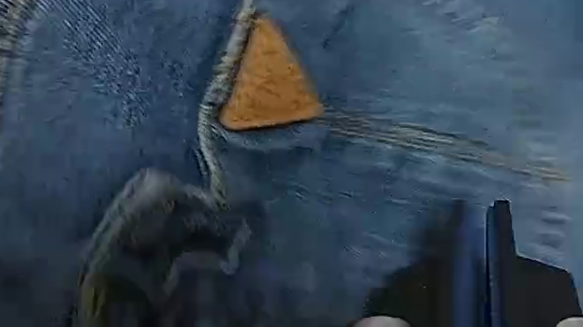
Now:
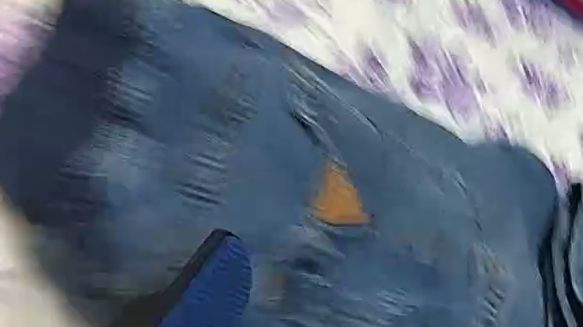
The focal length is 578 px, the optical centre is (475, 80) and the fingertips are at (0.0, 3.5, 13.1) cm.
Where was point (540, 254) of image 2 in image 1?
out of view
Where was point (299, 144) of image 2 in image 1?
out of view
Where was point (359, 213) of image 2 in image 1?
[307, 100]
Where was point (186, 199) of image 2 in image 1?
out of view
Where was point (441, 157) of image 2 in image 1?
out of view
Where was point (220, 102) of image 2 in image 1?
out of view
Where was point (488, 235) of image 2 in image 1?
[535, 116]
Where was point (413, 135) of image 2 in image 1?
out of view
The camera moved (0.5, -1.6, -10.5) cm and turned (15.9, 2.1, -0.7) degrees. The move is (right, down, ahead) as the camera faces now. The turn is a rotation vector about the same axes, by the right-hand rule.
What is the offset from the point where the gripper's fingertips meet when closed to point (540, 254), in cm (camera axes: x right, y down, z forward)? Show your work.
Match in image 1: out of view, so can't triangulate
Depth ≈ 28.7 cm
Right of the camera ≈ 3.3 cm
Down from the camera ≈ 9.0 cm
Offset = (right, down, depth) - fingertips = (3.3, 9.0, 28.7) - (0.0, 3.5, 13.1) = (3.3, 5.5, 15.6) cm
If I closed now, would that point be between the fingertips? no
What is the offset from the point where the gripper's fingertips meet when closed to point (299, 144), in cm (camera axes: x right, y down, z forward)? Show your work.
Match in image 1: out of view, so can't triangulate
Depth ≈ 20.0 cm
Right of the camera ≈ -6.3 cm
Down from the camera ≈ 2.3 cm
Offset = (right, down, depth) - fingertips = (-6.3, 2.3, 20.0) - (0.0, 3.5, 13.1) = (-6.3, -1.2, 6.9) cm
If I closed now, would that point be between the fingertips? no
